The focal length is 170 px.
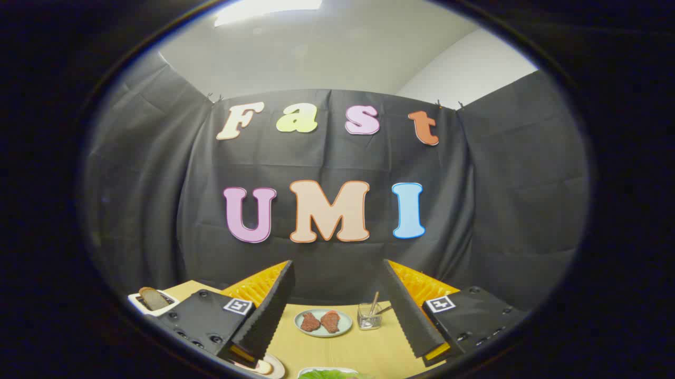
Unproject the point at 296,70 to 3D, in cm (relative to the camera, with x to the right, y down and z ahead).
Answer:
(-50.0, -157.2, 133.9)

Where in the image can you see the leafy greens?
(327, 373)

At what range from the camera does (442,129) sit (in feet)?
2.636

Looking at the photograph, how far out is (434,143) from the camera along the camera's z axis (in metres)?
0.802

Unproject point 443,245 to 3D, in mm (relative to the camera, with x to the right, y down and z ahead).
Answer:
(492, 275, 705)

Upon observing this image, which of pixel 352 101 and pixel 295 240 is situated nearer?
pixel 295 240

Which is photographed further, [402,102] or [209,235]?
[402,102]

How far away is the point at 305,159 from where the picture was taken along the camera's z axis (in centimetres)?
76.4

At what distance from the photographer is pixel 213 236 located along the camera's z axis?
684 mm

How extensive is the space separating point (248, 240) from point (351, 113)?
887 millimetres

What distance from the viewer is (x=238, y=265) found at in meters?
0.682

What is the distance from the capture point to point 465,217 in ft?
2.352

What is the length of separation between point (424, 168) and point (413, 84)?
144.1 centimetres

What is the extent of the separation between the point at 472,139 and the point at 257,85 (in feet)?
7.165

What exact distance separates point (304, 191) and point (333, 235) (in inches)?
9.80

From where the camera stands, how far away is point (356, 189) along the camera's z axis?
2.449 ft

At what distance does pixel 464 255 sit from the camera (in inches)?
27.29
